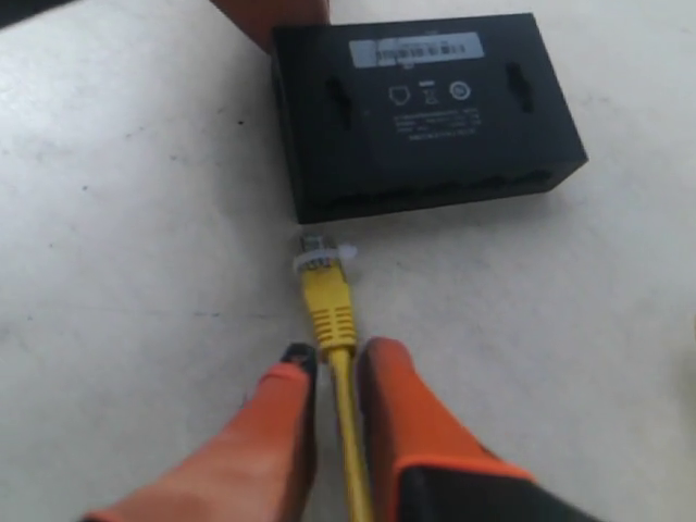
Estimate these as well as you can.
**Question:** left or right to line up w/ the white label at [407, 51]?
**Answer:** right

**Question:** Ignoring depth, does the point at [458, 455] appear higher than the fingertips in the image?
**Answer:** no

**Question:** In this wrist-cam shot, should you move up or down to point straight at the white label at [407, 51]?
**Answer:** up

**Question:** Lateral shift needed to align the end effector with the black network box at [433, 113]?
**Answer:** right 2.5 centimeters

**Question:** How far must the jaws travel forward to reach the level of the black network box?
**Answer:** 5.1 centimeters

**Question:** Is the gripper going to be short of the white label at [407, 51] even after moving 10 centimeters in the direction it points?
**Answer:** no

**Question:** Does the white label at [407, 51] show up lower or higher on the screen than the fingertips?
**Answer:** higher

